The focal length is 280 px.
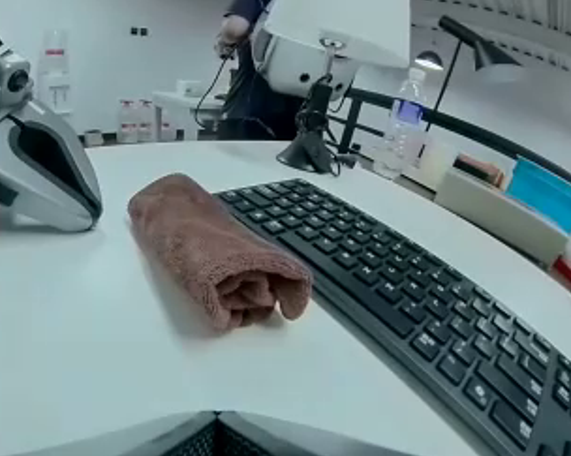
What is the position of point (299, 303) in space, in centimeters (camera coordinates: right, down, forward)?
(0.8, 3.8, 14.3)

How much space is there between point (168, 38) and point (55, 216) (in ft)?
12.066

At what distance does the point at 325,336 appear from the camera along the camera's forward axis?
15.4 cm

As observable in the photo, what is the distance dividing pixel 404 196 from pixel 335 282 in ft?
1.178

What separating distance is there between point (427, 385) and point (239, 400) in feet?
0.335

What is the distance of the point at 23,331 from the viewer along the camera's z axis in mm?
97

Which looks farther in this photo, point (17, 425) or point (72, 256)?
point (72, 256)

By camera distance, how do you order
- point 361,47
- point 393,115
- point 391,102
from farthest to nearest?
point 391,102, point 393,115, point 361,47

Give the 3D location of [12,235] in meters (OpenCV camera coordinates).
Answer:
(-0.207, -0.003, 0.155)

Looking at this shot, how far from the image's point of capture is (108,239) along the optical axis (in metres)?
0.182

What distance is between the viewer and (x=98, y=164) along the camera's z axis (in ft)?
1.044

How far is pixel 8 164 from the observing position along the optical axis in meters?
0.129

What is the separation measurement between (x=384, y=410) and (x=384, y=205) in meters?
0.316

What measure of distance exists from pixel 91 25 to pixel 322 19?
11.060 ft

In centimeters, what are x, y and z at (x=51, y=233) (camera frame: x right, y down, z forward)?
(-17.7, -0.2, 17.1)

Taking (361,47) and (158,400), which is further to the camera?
(361,47)

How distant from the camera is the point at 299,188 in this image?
0.303m

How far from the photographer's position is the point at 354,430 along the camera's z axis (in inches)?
4.20

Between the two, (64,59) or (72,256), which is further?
(64,59)

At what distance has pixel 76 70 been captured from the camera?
2.337m

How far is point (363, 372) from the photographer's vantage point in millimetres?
138

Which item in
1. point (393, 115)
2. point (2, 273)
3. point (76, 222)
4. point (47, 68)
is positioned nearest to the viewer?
point (2, 273)

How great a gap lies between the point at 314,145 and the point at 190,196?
0.305 m
